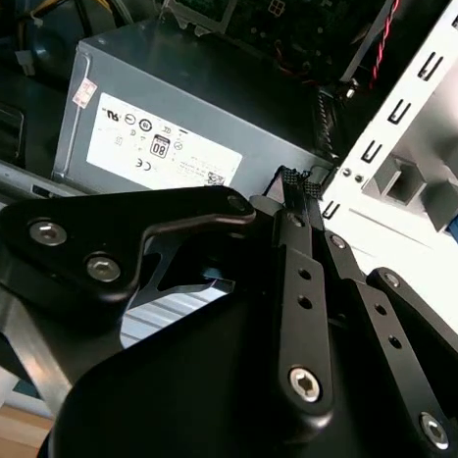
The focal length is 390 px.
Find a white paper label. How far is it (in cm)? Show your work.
Location: (138, 146)
Edge pixels: (94, 126), (225, 185)
Size in pixels = √((225 − 94)² + (185 − 126)²) = 144 px
Actual size ≈ 7.5 cm
Depth = focal length × actual size / size in pixels = 390 × 7.5 / 144 = 20.3 cm
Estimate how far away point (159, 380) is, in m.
0.061
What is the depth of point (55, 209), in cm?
7.9
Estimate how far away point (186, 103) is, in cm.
19.4
